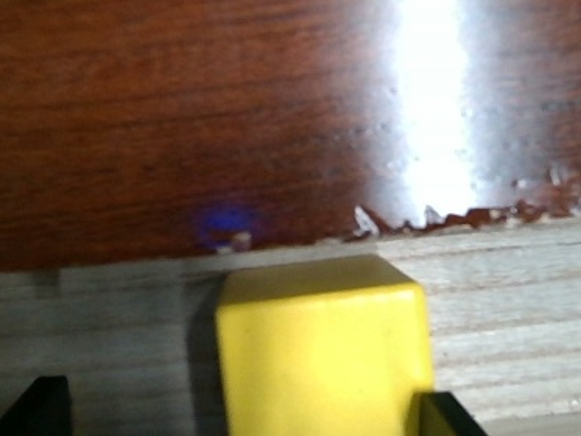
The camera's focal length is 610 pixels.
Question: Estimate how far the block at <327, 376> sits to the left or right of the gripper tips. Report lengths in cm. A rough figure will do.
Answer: Roughly 2 cm to the right for the block at <327, 376>.

